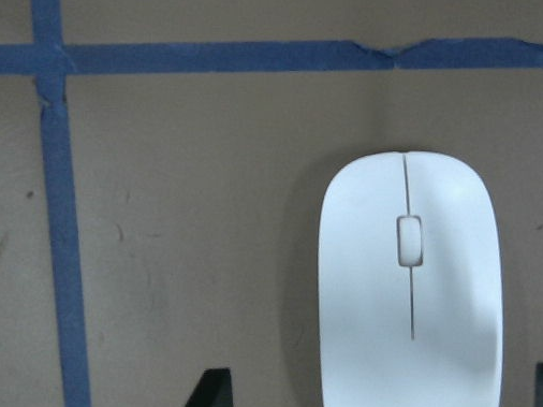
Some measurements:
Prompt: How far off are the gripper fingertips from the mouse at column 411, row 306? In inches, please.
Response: 1.1

